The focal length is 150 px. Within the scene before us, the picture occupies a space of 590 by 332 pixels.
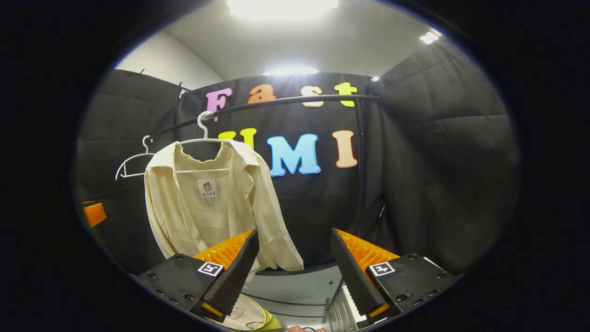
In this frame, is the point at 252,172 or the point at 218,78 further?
the point at 218,78

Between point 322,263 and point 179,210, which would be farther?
point 322,263

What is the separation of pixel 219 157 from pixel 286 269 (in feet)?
2.065

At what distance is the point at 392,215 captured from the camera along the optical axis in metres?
0.851

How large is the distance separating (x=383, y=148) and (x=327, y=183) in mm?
553

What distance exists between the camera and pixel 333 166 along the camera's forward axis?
1.040 metres

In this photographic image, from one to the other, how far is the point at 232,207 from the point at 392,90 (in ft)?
4.107

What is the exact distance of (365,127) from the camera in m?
1.023

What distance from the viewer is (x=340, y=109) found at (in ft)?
3.388

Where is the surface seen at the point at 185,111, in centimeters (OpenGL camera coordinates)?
(-105.2, 61.9, -98.3)

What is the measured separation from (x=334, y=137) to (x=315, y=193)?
1.606ft

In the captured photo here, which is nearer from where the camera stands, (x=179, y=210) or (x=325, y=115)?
(x=179, y=210)

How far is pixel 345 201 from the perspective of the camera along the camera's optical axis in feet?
3.513

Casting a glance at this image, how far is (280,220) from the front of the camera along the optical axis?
480mm

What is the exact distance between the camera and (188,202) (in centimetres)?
33.7

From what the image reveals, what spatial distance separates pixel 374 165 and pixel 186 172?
3.741 ft

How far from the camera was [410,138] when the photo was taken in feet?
2.335

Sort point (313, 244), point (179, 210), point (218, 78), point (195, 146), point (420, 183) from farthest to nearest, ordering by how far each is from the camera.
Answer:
point (218, 78) > point (313, 244) > point (195, 146) > point (420, 183) > point (179, 210)

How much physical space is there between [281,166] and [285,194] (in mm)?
232

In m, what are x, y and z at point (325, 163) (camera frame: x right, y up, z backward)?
(0.206, 0.050, -1.036)

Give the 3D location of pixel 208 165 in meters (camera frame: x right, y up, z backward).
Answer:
(-0.252, 0.014, -0.368)

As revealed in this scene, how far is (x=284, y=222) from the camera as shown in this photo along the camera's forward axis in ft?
3.489

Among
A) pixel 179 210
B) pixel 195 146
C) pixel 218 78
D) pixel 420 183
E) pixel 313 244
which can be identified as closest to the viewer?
pixel 179 210
